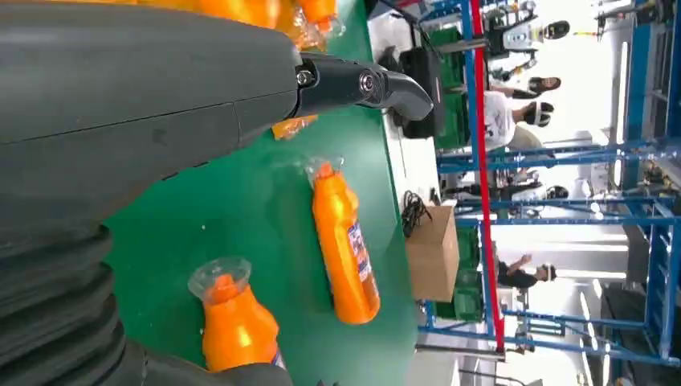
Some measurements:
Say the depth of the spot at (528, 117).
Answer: roughly 2325 millimetres
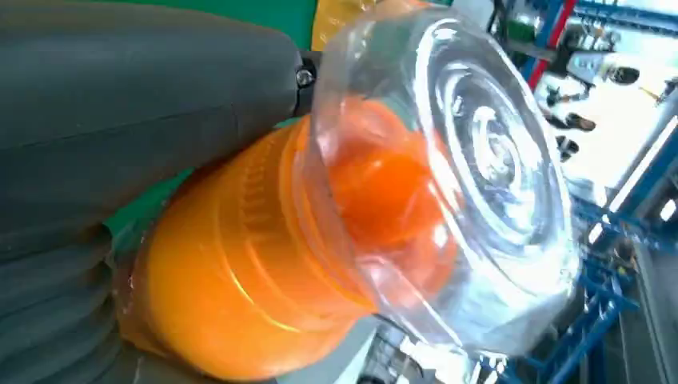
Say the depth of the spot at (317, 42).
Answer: roughly 422 millimetres
